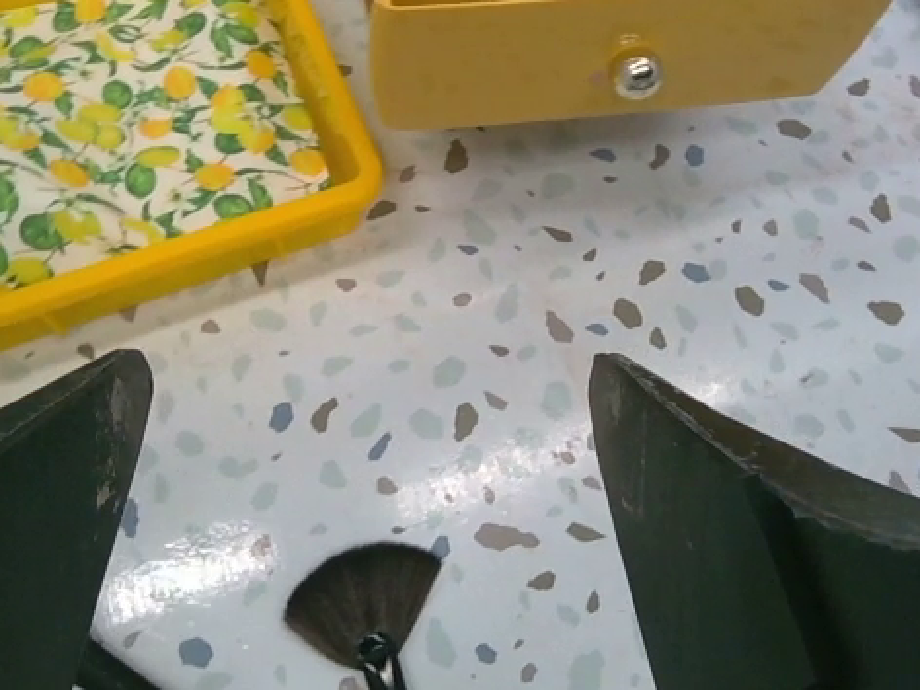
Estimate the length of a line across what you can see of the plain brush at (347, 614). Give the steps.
True span ~ 5.7 cm
Edges: (289, 602), (411, 628)
Span in the image = sqrt((411 - 289)**2 + (628 - 602)**2) = 125 px
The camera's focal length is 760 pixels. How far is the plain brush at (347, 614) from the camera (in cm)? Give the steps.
Distance = focal length * true span / span in the image = 760 * 5.7 / 125 = 34.7 cm
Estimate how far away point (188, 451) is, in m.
0.389
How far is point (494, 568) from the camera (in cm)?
36.5
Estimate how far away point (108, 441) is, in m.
0.126
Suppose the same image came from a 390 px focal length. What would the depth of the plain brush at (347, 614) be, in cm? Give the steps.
Distance = focal length * true span / span in the image = 390 * 5.7 / 125 = 17.8 cm
